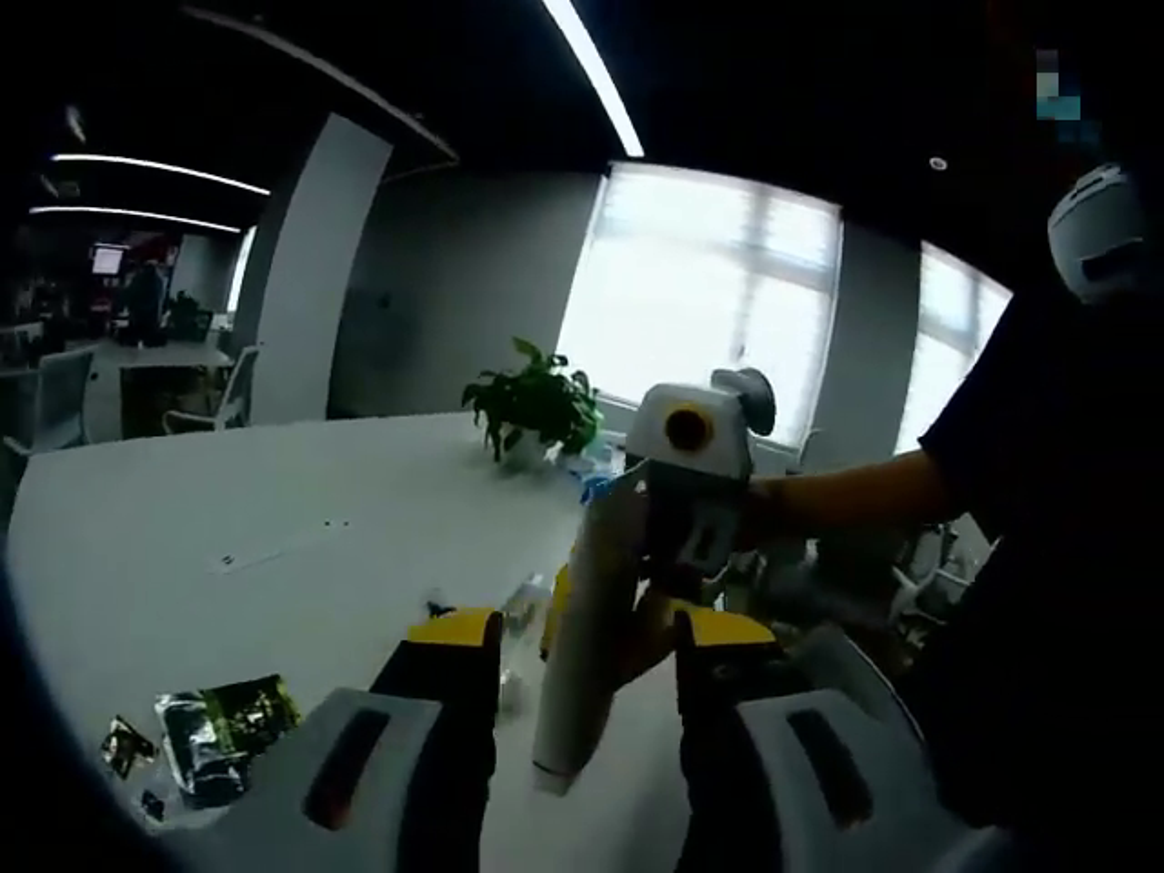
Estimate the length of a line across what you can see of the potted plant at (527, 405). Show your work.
Actual span ≈ 34.7 cm
Edge pixels: (493, 371), (576, 454)
Apparent span = √((576 - 493)² + (454 - 371)²) = 117 px
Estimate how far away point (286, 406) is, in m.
2.296
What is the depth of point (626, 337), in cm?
260.5
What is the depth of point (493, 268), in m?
2.826
